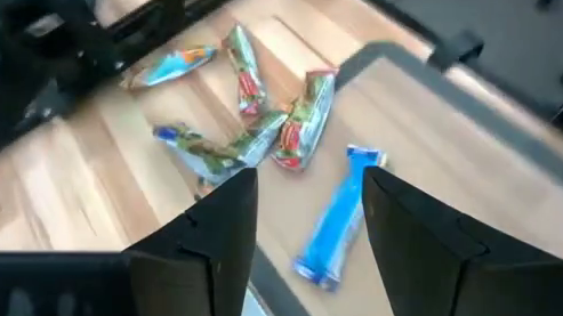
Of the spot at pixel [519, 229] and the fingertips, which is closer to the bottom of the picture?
the spot at pixel [519, 229]
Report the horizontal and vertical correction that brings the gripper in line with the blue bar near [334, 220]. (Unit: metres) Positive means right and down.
0.039, 0.145
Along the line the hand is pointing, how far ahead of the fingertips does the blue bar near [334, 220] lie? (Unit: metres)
0.190
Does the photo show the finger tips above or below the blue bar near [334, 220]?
above
